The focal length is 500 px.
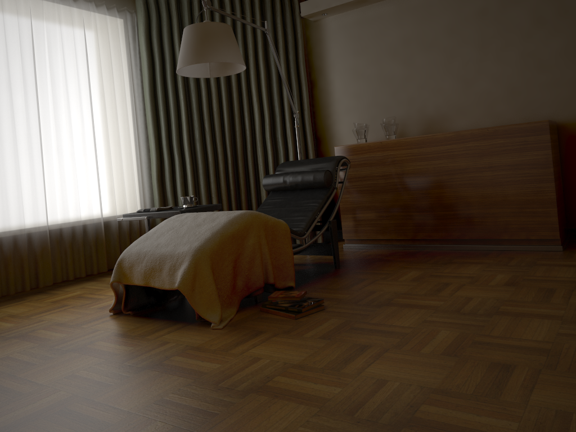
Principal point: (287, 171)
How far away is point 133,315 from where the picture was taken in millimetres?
2740

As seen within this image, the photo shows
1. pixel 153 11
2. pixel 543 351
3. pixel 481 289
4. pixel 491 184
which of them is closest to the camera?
pixel 543 351

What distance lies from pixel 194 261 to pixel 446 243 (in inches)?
86.6

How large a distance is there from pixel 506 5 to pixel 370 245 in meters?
2.19

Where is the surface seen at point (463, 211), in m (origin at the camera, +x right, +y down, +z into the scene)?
(1.31, 0.30, 3.73)

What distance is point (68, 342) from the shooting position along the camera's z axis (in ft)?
7.69

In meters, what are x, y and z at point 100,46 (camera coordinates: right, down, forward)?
(-1.60, -1.06, 4.23)

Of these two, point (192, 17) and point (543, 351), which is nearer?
point (543, 351)

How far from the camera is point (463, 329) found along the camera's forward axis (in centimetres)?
203

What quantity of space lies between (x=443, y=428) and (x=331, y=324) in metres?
0.98

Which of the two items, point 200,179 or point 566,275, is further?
point 200,179

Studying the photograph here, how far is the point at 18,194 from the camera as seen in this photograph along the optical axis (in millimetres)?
3533

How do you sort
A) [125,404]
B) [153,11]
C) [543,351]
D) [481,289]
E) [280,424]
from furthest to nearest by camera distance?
[153,11] → [481,289] → [543,351] → [125,404] → [280,424]

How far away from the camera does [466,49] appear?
13.4 feet

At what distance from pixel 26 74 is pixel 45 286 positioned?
1621mm

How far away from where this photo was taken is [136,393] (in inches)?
66.8

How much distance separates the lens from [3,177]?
3.46 m

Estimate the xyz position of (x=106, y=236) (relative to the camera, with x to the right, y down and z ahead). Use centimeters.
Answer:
(-151, 54, 415)

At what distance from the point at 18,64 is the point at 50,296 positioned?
1.69m

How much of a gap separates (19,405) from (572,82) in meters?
3.88

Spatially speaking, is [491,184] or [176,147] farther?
[176,147]

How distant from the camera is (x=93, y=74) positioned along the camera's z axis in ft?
13.6

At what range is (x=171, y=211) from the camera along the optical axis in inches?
132
